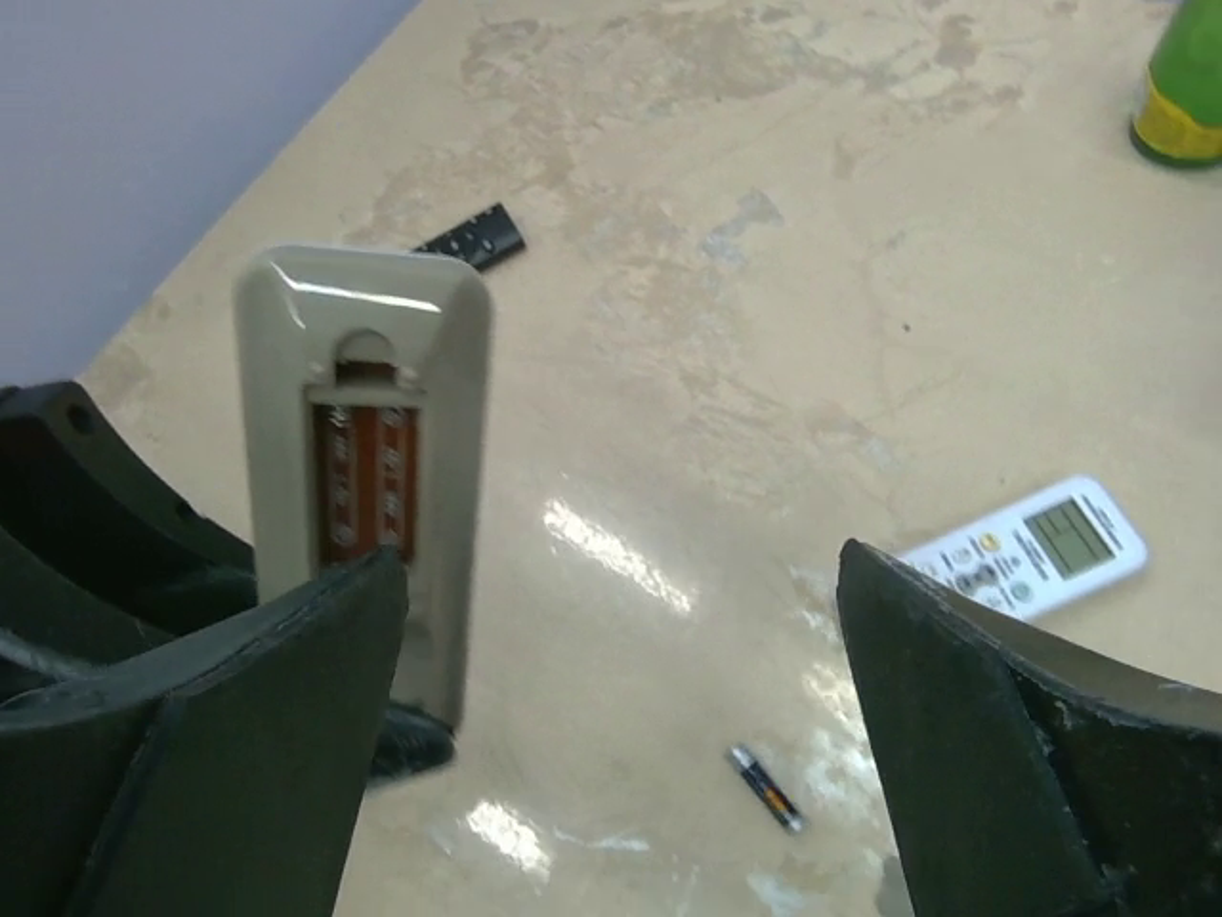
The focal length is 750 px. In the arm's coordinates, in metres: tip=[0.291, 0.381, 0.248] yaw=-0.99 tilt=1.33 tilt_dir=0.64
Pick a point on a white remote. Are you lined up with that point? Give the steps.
White remote: at (1058, 545)
Where the gripper would land if lowered vertically: (725, 717)
Gap right in the picture ≈ 0.153 m
Gap up in the picture ≈ 0.066 m
Picture right, in the arm's axes = (cos(yaw), sin(yaw)) = (cos(-0.99), sin(-0.99)) = (0.549, -0.836)
Picture up, in the arm's axes = (-sin(yaw), cos(yaw)) = (0.836, 0.549)
Move = gap right × picture right + gap up × picture up = 0.153 × (0.549, -0.836) + 0.066 × (0.836, 0.549) = (0.139, -0.092) m
Goal = tip + move = (0.291, 0.381) + (0.139, -0.092) = (0.430, 0.289) m
Length of the move = √(0.139² + (-0.092)²) = 0.167 m
Lined up (within 0.02 m)? 0.167 ≥ 0.02, so no
